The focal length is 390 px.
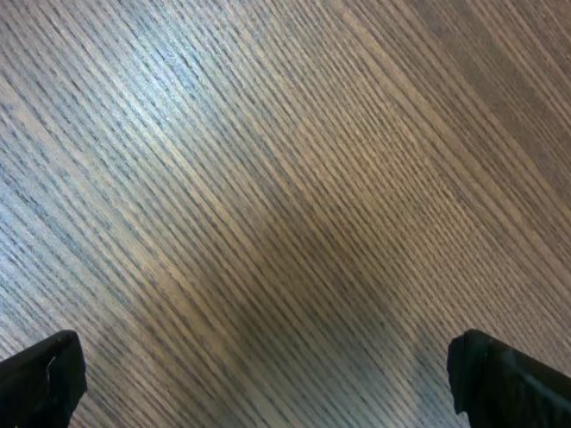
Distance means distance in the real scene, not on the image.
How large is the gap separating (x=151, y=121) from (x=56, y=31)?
0.037m

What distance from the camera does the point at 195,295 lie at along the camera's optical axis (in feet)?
0.391

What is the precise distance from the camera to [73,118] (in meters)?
0.112

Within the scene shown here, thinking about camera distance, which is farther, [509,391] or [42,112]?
[42,112]

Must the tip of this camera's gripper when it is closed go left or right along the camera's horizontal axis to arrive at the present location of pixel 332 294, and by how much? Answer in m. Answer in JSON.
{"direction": "right", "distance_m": 0.019}

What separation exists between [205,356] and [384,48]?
11.3cm

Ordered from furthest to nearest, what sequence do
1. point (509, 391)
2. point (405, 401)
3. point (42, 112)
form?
point (405, 401) → point (42, 112) → point (509, 391)

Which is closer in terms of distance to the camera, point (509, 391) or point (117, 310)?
point (509, 391)

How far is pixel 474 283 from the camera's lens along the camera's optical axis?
0.432 ft

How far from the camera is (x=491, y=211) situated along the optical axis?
13.1 centimetres

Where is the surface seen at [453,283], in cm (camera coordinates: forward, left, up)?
(13.1, -5.6, -2.3)

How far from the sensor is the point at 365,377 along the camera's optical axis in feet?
0.421

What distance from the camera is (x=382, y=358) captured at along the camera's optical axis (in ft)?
0.422

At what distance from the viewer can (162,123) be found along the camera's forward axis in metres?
0.115

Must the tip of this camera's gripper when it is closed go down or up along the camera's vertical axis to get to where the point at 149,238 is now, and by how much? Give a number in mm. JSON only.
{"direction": "up", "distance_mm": 27}

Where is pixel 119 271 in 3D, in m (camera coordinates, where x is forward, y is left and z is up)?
(0.116, 0.051, -0.018)

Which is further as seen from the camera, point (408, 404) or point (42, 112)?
point (408, 404)

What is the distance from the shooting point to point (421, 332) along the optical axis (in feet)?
0.427

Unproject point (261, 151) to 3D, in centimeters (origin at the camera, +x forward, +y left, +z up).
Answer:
(12.0, 0.8, 1.9)

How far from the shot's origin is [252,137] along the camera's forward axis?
119 mm

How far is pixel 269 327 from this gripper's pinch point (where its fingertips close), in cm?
2.8

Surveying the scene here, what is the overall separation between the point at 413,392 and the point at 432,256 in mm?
47

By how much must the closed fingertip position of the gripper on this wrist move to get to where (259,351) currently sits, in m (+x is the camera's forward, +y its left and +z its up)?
(0.028, 0.005, -0.010)

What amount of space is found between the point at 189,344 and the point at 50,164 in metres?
0.068

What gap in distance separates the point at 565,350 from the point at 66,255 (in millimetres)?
171

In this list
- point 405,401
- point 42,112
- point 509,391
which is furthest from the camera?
point 405,401
